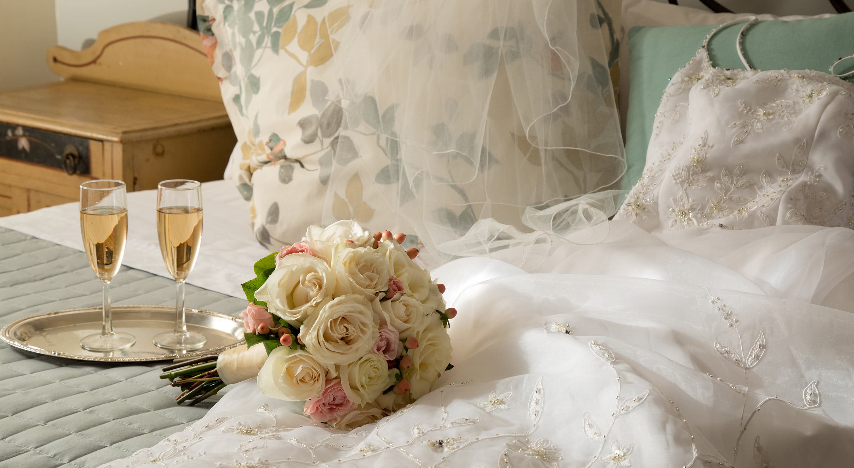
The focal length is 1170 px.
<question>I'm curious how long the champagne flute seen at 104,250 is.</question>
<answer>The object referred to as the champagne flute seen at 104,250 is roughly 0.22 m long.</answer>
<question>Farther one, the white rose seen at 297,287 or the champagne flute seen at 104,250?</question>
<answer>From the camera's viewpoint, the farther of the white rose seen at 297,287 and the champagne flute seen at 104,250 is the champagne flute.</answer>
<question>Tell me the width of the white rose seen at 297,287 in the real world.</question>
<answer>The breadth of the white rose seen at 297,287 is about 0.08 m.</answer>
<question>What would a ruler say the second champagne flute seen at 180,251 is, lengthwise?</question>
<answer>The overall length of the second champagne flute seen at 180,251 works out to 0.22 m.</answer>
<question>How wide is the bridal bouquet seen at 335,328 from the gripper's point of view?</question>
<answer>To fit around the bridal bouquet seen at 335,328, the fingers should spread 0.22 m.</answer>
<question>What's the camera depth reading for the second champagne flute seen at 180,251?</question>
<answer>Judging by eye, the second champagne flute seen at 180,251 is 1.52 m from the camera.</answer>
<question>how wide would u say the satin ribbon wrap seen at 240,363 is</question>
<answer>Side to side, the width of the satin ribbon wrap seen at 240,363 is about 0.04 m.</answer>
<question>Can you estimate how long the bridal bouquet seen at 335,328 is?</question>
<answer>Measured along its longest side, the bridal bouquet seen at 335,328 is about 0.32 m.</answer>
